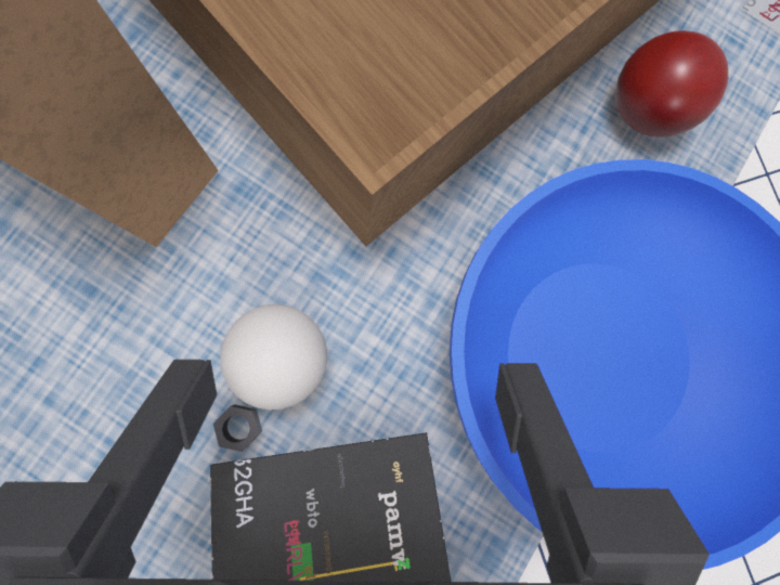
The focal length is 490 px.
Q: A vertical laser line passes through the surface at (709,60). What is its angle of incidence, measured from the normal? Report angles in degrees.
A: 8
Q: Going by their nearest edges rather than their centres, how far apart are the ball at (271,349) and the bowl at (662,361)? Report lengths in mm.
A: 47
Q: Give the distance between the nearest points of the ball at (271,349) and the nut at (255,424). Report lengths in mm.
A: 7
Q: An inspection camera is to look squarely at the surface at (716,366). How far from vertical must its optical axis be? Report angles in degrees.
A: 35
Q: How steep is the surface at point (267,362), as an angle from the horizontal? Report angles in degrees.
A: 8
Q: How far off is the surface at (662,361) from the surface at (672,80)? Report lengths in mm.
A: 116
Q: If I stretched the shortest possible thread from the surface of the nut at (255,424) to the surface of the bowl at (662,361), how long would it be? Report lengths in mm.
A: 80
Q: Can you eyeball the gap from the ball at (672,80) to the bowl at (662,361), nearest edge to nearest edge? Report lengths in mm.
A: 31
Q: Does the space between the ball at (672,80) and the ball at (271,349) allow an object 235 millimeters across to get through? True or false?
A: false
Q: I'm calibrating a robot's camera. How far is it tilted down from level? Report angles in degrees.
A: 81
